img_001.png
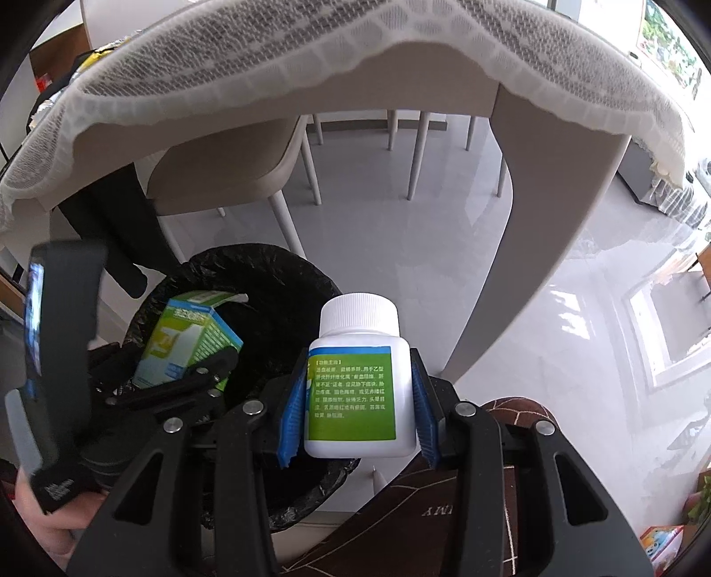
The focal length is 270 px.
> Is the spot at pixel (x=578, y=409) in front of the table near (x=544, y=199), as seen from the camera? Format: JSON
{"estimate": false}
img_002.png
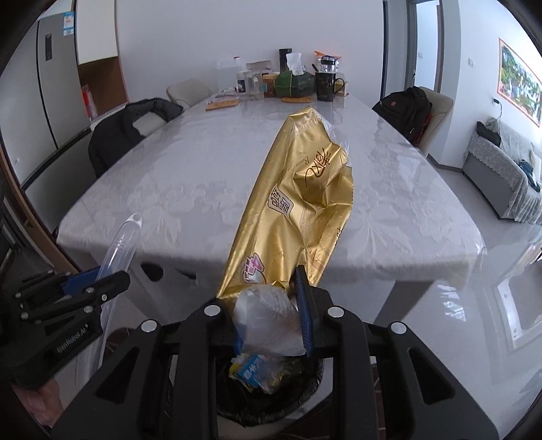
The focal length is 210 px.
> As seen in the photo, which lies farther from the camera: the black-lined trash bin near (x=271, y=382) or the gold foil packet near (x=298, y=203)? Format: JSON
{"estimate": "black-lined trash bin"}
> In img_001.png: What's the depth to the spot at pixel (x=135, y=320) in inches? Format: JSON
{"estimate_in": 9.1}
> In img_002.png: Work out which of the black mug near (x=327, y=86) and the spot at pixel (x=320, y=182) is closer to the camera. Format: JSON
{"estimate": "spot at pixel (x=320, y=182)"}
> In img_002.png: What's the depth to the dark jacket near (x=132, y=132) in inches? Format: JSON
{"estimate_in": 20.8}
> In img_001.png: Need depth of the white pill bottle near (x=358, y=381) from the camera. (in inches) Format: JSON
{"estimate_in": 3.7}
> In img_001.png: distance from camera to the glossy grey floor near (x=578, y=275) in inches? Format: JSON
{"estimate_in": 34.1}
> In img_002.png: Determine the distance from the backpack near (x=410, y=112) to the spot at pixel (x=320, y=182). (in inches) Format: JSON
{"estimate_in": 39.4}
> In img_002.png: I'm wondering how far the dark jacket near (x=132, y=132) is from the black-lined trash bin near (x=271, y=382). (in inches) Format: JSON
{"estimate_in": 32.9}
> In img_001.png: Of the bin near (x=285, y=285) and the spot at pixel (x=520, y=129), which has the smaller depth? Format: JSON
{"estimate": "spot at pixel (x=520, y=129)"}
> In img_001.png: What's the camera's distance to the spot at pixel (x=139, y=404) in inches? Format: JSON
{"estimate_in": 3.7}
